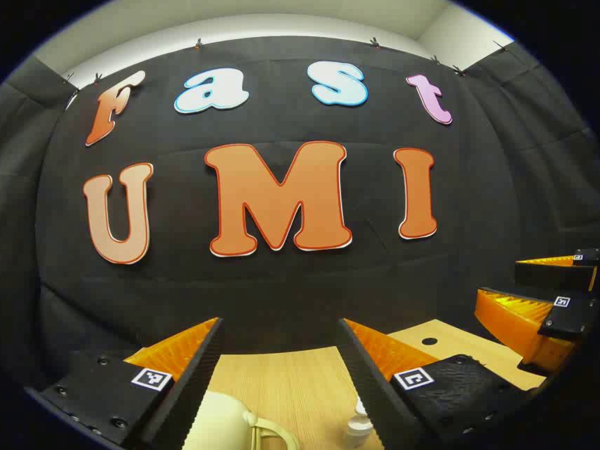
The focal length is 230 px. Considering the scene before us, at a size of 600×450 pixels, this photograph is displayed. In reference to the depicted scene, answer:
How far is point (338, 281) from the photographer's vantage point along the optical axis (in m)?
0.24

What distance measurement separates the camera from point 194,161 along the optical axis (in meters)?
0.22

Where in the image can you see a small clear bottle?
[357, 429]

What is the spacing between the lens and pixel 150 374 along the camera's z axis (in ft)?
0.18

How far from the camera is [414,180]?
0.833ft

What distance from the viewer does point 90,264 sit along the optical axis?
0.19 metres

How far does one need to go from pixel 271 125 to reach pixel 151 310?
28.6cm

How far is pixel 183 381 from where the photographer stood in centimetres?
5.9

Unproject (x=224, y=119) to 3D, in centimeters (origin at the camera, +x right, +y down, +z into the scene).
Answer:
(-8.6, -14.2, 22.6)

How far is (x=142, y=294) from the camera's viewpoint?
0.662ft

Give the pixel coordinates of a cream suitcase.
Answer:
(214, 436)

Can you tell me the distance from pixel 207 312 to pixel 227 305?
0.03m

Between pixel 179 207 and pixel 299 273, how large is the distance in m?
0.15

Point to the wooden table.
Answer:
(294, 387)

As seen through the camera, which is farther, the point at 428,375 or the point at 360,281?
the point at 360,281

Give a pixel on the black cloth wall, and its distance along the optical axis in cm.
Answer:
[280,282], 22.7 cm

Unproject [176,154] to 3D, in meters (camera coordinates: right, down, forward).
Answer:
(-0.139, -0.093, 0.215)

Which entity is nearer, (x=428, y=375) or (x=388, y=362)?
(x=428, y=375)

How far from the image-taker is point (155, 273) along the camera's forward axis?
20.6 centimetres

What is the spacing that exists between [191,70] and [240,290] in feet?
1.16

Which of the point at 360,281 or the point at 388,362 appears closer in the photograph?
the point at 388,362
